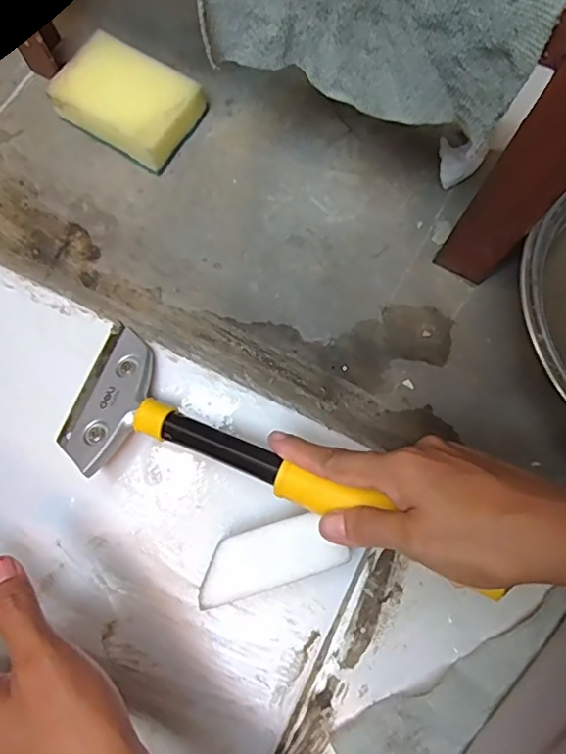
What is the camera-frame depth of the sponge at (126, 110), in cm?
44.0
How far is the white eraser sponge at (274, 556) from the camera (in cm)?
35.2
